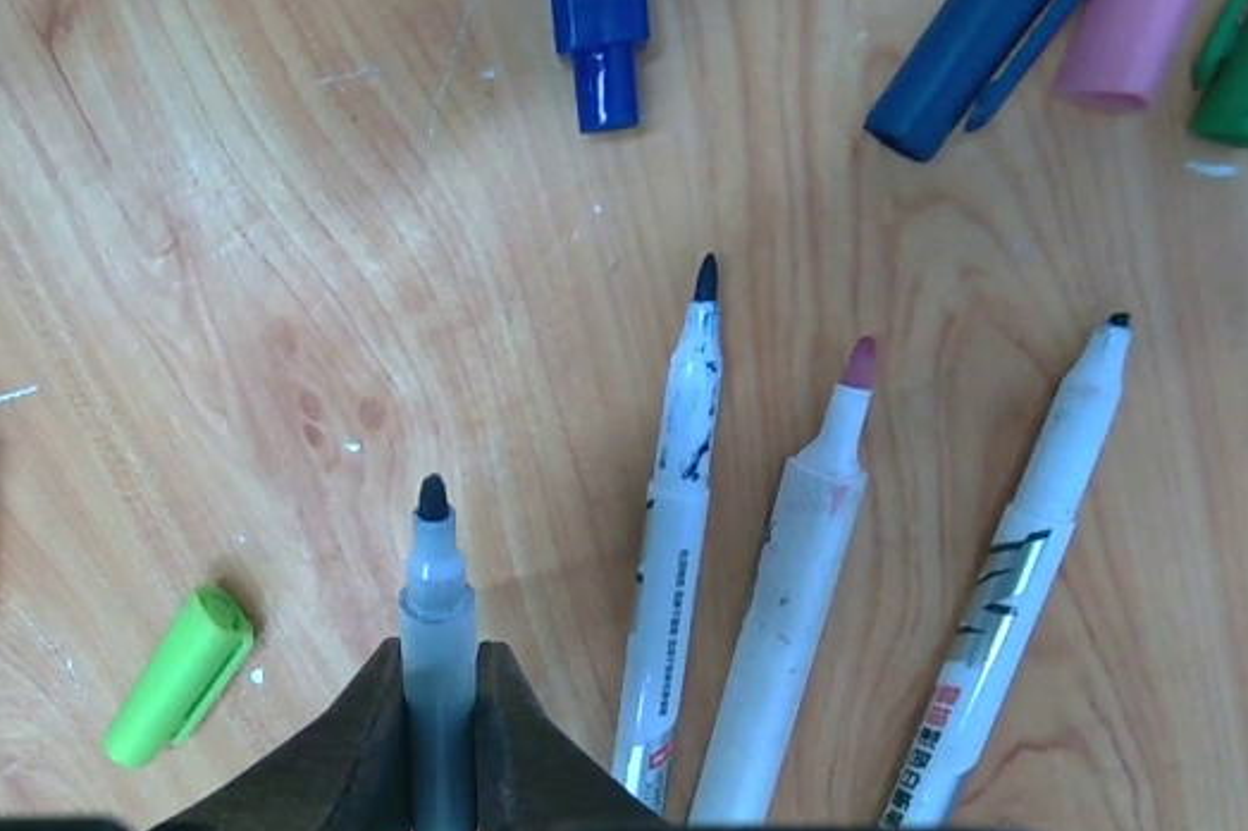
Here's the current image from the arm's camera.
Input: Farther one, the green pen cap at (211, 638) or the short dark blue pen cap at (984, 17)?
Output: The green pen cap.
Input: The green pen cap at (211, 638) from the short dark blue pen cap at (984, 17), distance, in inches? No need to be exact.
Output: ~6 in.
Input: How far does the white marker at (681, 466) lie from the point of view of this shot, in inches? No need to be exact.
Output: ~6 in.
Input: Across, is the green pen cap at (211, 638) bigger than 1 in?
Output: No.
